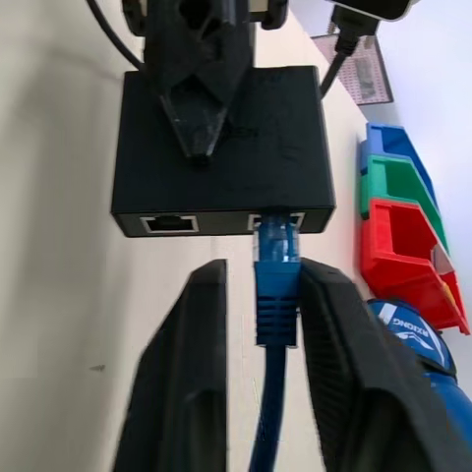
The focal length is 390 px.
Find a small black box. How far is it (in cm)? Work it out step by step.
Position in the image: (268, 166)
Edge pixels: (117, 154), (327, 149)
Size in the image = sqrt((327 - 117)^2 + (154 - 149)^2) = 210 px
Physical size ≈ 5.9 cm
Distance from the camera = focal length * physical size / size in the image = 390 * 5.9 / 210 = 11.0 cm
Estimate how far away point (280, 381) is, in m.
0.092
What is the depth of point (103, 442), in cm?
17.1
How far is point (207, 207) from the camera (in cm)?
10.4
